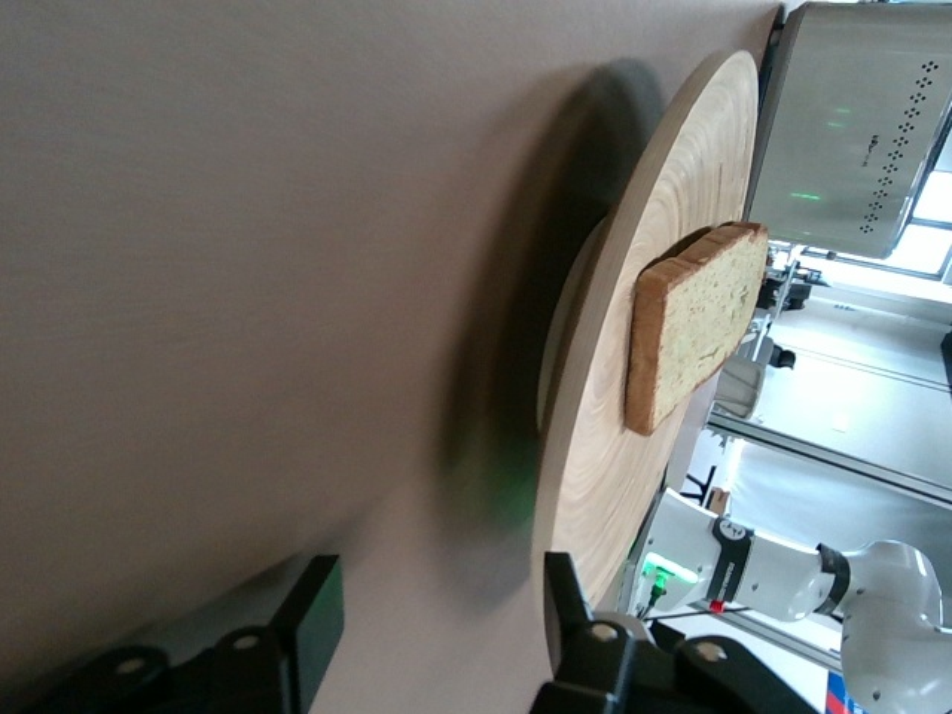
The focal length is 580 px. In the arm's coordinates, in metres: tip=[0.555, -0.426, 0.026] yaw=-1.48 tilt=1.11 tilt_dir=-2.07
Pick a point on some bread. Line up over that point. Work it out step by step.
Bread: at (692, 320)
Going straight down, the gripper lands at: (358, 536)
Gap right in the image ≈ 0.167 m
Gap up in the image ≈ 0.008 m
Image right, in the arm's axes = (cos(yaw), sin(yaw)) = (cos(-1.48), sin(-1.48)) = (0.091, -0.996)
Image up, in the arm's axes = (-sin(yaw), cos(yaw)) = (0.996, 0.091)
Move = gap right × image right + gap up × image up = 0.167 × (0.091, -0.996) + 0.008 × (0.996, 0.091) = (0.023, -0.166) m
New position = tip + move = (0.555, -0.426) + (0.023, -0.166) = (0.578, -0.592) m
Length of the move = √(0.023² + (-0.166)²) = 0.168 m
Already lined up (within 0.02 m)? 0.168 ≥ 0.02, so no
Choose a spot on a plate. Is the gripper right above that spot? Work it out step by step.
Plate: at (618, 463)
Going straight down, the gripper lands at: (358, 536)
Gap right in the image ≈ 0.151 m
Gap up in the image ≈ -0.080 m (as if seen from straight overhead; perspective puts the point's pixel above the landing spot)
Image right, in the arm's axes = (cos(yaw), sin(yaw)) = (cos(-1.48), sin(-1.48)) = (0.091, -0.996)
Image up, in the arm's axes = (-sin(yaw), cos(yaw)) = (0.996, 0.091)
Move = gap right × image right + gap up × image up = 0.151 × (0.091, -0.996) + (-0.080) × (0.996, 0.091) = (-0.066, -0.158) m
New position = tip + move = (0.555, -0.426) + (-0.066, -0.158) = (0.489, -0.584) m
Length of the move = √((-0.066)² + (-0.158)²) = 0.171 m
Lined up (within 0.02 m)? 0.171 ≥ 0.02, so no
